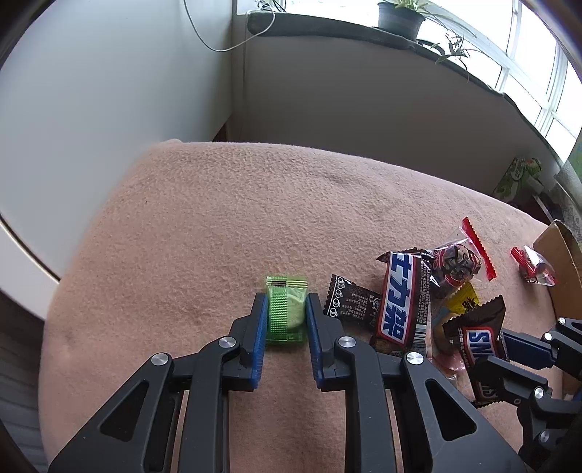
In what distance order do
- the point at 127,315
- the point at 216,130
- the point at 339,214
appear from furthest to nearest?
the point at 216,130, the point at 339,214, the point at 127,315

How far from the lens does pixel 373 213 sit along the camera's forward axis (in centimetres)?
17.7

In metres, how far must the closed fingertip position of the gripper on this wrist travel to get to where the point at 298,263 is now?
0.03

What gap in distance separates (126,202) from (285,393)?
7.84 inches

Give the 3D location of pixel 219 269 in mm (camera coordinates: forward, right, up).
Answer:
(137, -43, -17)

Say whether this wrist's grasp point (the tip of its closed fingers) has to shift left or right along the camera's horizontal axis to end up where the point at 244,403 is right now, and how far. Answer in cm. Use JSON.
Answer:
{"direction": "left", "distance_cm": 2.1}

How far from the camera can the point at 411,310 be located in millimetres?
105

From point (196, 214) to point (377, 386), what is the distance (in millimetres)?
161

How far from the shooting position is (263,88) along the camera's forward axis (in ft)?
1.67

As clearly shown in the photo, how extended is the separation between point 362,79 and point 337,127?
170 mm

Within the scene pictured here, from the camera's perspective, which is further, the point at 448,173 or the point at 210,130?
the point at 448,173

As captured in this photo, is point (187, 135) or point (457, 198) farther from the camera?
point (187, 135)

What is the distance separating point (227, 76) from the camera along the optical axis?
0.45 metres

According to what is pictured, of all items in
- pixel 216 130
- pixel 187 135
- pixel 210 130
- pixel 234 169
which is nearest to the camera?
pixel 234 169

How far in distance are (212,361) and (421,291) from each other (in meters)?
0.11

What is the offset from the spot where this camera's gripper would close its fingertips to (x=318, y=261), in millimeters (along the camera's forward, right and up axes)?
(16, 21, 22)

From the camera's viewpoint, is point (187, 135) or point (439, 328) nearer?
point (439, 328)

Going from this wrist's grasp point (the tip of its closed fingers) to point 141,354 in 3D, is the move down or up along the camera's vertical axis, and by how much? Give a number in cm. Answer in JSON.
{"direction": "down", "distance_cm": 3.1}

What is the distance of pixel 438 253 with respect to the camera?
0.13 m

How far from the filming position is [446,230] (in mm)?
175

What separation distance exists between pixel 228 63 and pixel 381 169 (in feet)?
1.64

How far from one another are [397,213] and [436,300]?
0.09m

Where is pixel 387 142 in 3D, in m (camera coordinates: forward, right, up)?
(0.602, 0.317, 0.314)

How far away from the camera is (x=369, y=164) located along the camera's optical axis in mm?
220

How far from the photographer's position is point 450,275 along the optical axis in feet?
0.38

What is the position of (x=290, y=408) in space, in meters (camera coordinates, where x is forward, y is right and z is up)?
(0.091, 0.002, -0.084)

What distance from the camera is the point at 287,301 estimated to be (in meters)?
0.12
